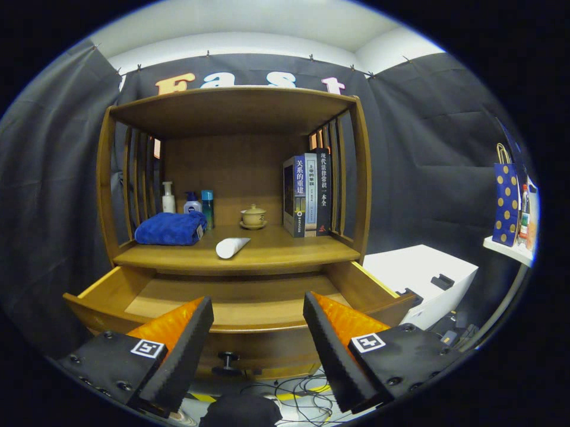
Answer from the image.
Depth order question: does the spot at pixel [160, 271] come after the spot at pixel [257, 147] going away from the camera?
No
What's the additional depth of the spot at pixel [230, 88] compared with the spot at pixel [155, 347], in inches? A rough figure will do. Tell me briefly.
Approximately 10in.
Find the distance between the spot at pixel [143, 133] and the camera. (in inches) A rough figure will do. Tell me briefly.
17in from the camera.
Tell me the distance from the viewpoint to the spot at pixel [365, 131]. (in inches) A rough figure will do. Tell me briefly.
Around 14in.
